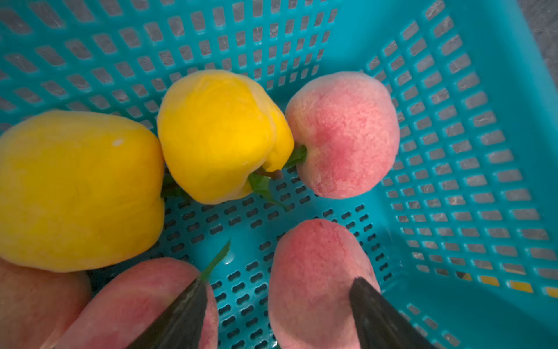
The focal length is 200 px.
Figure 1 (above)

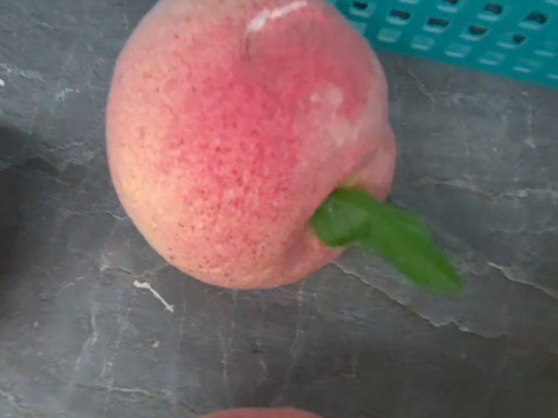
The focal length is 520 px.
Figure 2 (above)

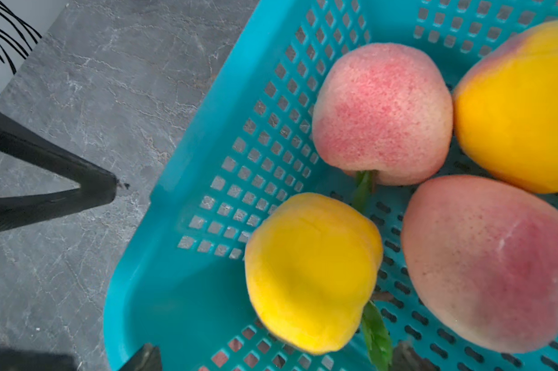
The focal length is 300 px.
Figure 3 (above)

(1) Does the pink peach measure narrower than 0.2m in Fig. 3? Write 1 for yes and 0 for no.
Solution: 1
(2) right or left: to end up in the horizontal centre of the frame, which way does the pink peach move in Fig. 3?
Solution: left
